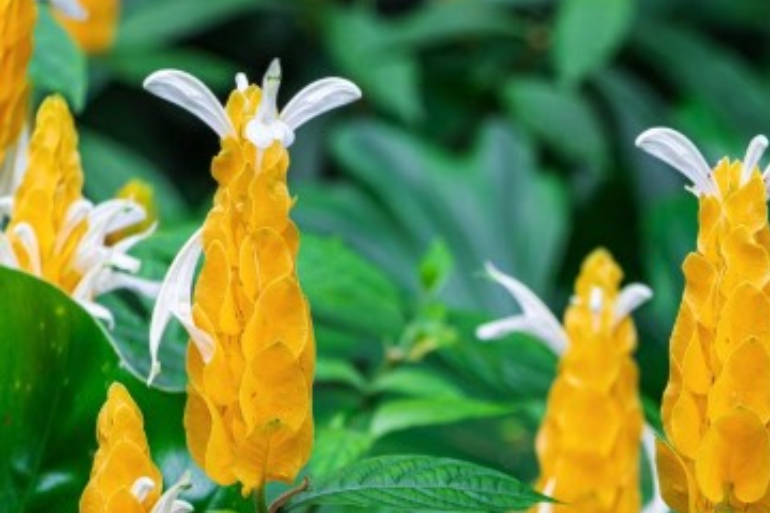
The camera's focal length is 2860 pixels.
Set the gripper width for the white flower petal at (178, 304): how wide is it? (Unit: cm)
0.9 centimetres
Length of the white flower petal at (178, 304)?
(1) 2.2 centimetres (2) 4.0 centimetres
2
please estimate depth for the white flower petal at (178, 304)
(1) 71.3 centimetres (2) 33.2 centimetres
1
